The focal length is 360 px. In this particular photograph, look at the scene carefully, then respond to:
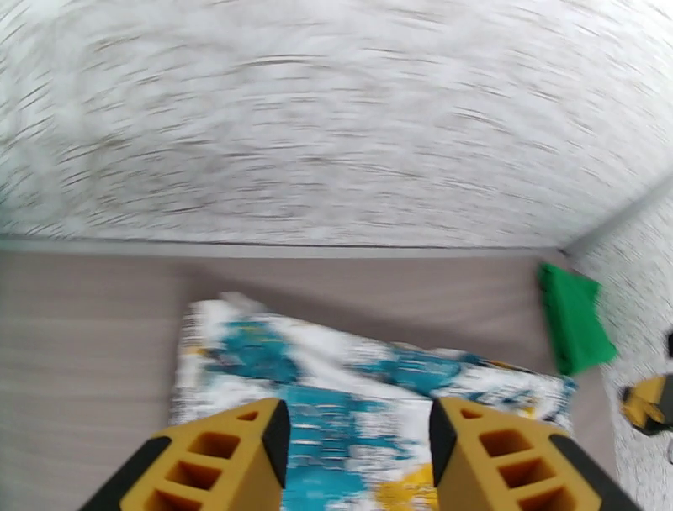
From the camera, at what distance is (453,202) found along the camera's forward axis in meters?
0.354

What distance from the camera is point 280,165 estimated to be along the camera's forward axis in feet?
0.801

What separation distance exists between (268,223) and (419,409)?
0.705 ft

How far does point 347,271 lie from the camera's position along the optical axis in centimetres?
37.5

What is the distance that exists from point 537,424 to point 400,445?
0.239 metres

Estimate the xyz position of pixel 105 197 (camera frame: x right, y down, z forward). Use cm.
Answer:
(-17.8, -3.9, 21.2)

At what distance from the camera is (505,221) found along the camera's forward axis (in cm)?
43.5

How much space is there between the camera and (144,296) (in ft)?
0.836

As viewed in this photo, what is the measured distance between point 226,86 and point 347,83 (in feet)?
0.228

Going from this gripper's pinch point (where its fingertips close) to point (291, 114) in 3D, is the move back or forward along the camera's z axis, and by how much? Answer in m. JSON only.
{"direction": "forward", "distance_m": 0.113}

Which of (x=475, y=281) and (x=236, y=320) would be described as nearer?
(x=236, y=320)

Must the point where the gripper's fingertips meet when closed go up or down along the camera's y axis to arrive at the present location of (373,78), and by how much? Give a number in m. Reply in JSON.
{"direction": "up", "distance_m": 0.150}

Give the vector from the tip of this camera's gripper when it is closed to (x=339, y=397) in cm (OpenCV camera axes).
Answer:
(-0.8, 7.0, 17.8)

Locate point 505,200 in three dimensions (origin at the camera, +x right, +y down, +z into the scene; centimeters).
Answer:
(18.3, -5.8, 37.6)

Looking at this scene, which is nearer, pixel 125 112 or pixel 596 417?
pixel 125 112

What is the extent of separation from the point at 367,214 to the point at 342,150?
0.100 metres

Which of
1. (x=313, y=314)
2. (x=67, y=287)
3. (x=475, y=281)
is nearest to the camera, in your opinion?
(x=67, y=287)

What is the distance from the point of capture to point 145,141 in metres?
0.185

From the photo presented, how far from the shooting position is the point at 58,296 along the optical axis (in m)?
0.210

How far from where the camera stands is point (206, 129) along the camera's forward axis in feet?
0.634

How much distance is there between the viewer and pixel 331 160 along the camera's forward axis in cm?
25.1

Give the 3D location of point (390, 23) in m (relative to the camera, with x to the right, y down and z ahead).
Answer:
(0.023, -0.120, 0.156)

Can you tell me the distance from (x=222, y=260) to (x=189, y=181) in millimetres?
98

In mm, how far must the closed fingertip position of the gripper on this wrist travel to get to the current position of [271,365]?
184

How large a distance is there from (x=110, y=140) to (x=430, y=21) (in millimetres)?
200

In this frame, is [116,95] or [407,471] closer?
[116,95]

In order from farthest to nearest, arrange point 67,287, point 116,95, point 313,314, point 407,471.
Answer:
1. point 313,314
2. point 407,471
3. point 67,287
4. point 116,95
